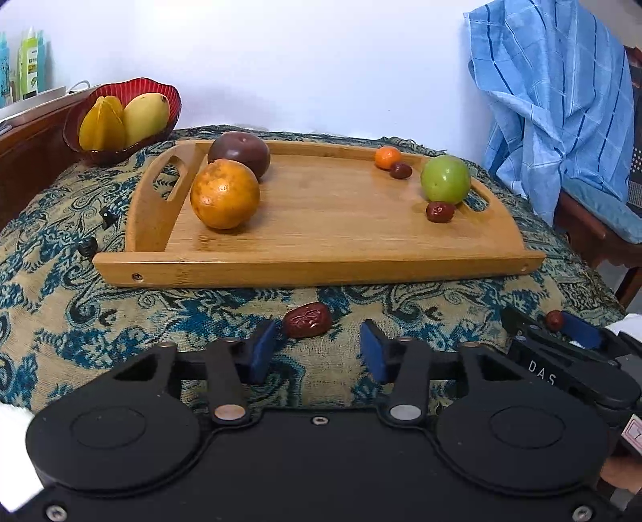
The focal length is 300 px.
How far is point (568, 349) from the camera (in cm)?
11.7
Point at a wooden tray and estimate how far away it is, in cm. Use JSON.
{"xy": [321, 273], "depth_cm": 19.3}
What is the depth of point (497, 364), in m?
0.08
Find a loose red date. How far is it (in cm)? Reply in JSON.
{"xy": [308, 319], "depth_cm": 16.6}
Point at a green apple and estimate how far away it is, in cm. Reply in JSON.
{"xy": [445, 178], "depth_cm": 29.6}
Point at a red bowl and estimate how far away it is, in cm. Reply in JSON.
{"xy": [148, 86], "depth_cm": 43.9}
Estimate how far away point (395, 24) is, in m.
0.53
